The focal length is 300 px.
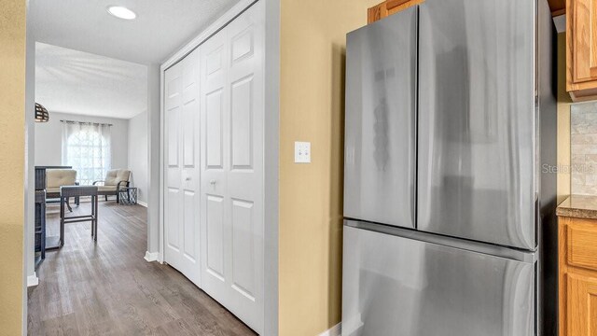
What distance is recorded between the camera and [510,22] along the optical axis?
108 centimetres

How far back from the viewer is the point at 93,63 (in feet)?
12.8

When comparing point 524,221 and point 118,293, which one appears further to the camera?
point 118,293

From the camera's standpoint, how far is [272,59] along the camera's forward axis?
1503 millimetres

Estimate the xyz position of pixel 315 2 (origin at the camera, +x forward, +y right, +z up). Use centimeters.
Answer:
(162, 9, 91)

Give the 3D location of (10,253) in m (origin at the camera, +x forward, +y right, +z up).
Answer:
(0.95, -0.93, -0.27)

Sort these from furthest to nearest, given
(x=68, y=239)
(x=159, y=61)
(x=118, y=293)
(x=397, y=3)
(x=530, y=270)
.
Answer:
(x=68, y=239) > (x=159, y=61) > (x=118, y=293) > (x=397, y=3) > (x=530, y=270)

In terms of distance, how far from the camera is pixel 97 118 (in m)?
8.29

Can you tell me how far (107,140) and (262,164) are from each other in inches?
334

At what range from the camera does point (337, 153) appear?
1.74m

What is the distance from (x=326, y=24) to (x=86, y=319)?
7.99ft

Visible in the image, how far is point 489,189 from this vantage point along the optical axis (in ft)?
3.66

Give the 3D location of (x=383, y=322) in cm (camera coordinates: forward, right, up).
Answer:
(143, 41, -75)

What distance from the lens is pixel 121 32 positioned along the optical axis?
239 centimetres

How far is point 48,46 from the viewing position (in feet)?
10.7

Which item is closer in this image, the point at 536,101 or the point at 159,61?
the point at 536,101

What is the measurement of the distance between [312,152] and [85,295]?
2192 millimetres

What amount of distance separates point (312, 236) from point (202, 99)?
57.6 inches

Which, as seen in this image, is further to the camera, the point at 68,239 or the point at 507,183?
the point at 68,239

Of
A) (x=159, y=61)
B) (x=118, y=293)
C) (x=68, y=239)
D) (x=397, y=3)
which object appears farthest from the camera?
(x=68, y=239)

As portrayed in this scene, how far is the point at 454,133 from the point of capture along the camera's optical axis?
120 centimetres

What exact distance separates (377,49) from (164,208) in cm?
259

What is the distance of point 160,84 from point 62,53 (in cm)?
148
